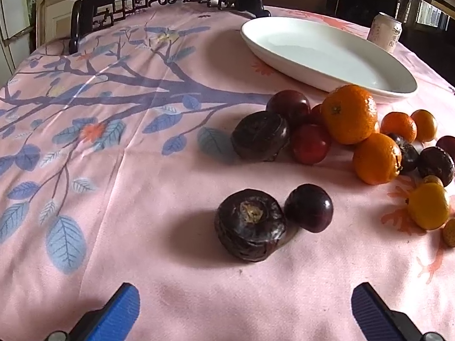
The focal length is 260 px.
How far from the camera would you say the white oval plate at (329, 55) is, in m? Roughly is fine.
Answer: 0.33 m.
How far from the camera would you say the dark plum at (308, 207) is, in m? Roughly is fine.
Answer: 0.14 m.
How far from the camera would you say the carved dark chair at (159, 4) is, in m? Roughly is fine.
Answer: 0.38 m.
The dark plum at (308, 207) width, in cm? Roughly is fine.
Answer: 3 cm.
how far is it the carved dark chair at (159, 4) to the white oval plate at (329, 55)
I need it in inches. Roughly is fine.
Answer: 14 in.
